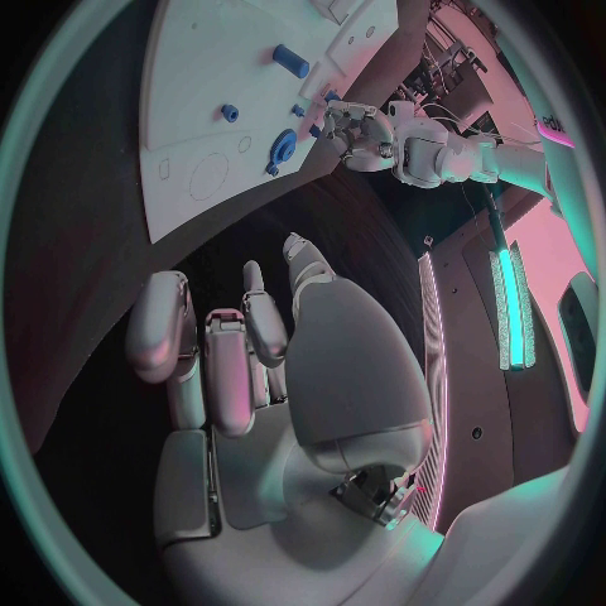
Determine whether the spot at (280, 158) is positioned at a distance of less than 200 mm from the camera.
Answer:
no
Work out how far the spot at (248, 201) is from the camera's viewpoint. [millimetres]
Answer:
approx. 339 mm
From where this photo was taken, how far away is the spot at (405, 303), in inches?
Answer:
approx. 65.3 in
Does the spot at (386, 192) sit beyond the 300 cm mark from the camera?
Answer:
no
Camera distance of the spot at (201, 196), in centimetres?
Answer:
approx. 19.7 cm
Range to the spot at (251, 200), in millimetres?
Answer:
approx. 349 mm
